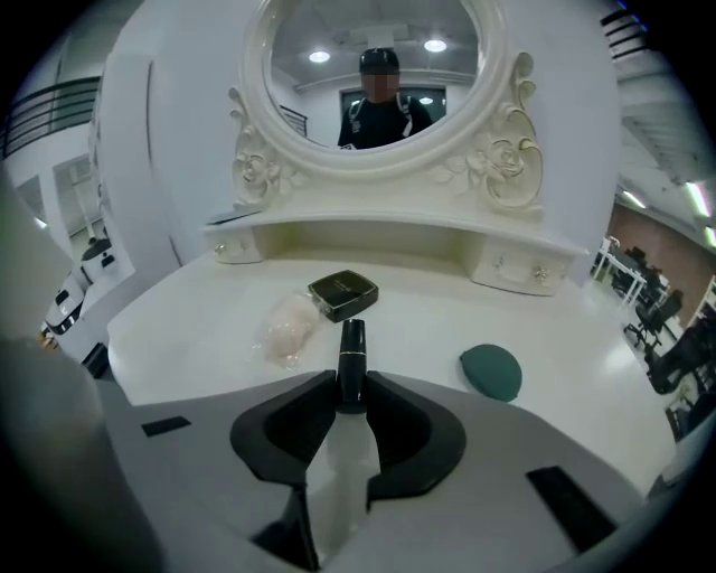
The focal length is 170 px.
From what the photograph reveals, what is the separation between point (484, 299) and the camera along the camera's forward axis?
194mm

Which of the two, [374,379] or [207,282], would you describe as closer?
[374,379]

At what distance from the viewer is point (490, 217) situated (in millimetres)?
226

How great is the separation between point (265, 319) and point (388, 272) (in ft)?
0.614

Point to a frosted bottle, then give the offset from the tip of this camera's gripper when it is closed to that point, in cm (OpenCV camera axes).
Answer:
(352, 348), offset (0.5, -0.7, 1.6)

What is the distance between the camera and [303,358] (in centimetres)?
14.0

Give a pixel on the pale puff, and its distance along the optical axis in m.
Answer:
(289, 328), 0.133 m

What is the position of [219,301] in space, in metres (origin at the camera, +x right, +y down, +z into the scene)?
(-0.206, 0.022, 0.215)

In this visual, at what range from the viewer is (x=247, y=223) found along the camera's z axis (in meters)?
0.264

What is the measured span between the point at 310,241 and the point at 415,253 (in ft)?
0.762

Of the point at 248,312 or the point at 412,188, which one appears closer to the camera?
the point at 248,312

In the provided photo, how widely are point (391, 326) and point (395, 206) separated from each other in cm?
23.0

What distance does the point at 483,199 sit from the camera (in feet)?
0.790

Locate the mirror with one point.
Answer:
(375, 80)

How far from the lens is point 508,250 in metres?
0.178

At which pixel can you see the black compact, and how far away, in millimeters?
(344, 294), 184 millimeters

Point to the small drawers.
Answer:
[526, 270]

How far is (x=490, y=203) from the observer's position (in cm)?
23.9

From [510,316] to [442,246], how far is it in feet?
0.587

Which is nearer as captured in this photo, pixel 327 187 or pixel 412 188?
pixel 412 188

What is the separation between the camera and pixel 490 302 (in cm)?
18.7

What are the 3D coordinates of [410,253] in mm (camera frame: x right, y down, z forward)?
(106, -66, 322)
